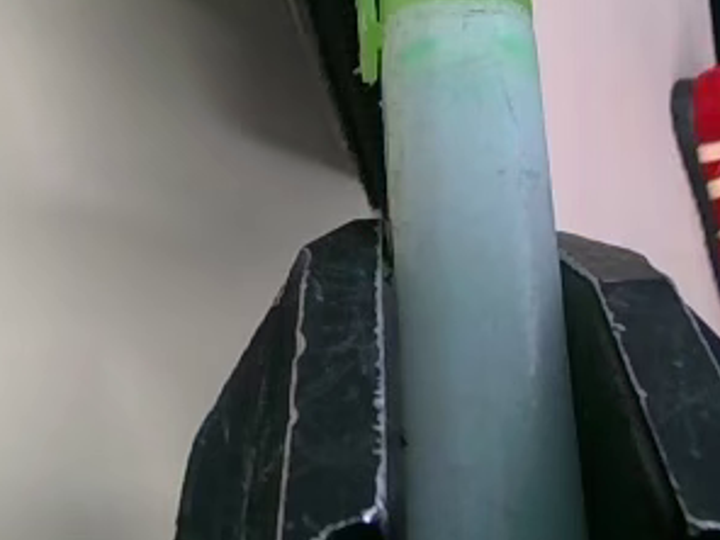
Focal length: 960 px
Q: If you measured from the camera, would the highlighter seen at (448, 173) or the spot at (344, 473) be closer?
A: spot at (344, 473)
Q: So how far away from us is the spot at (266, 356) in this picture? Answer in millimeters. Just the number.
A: 77
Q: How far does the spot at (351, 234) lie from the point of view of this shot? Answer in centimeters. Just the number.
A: 9.4
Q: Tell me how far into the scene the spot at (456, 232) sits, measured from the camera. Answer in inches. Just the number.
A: 3.2
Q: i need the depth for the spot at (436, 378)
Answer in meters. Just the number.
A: 0.077
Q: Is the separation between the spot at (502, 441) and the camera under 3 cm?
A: nope
